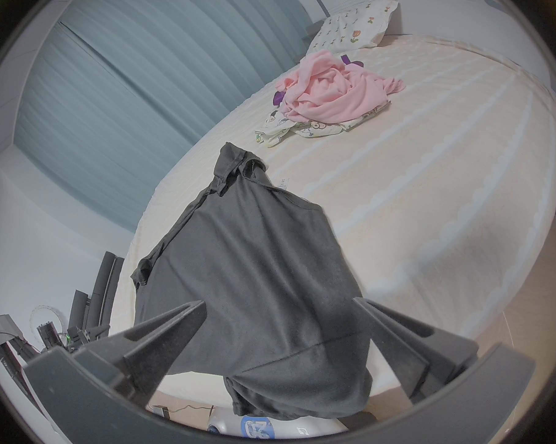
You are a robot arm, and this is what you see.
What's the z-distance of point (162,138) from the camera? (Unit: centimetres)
123.8 cm.
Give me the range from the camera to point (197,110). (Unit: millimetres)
1177 mm.
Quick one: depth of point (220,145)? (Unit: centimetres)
61.1 cm.
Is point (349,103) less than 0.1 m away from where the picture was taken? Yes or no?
No.
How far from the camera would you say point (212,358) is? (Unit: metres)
0.154 m.
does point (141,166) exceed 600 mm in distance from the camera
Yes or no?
Yes.
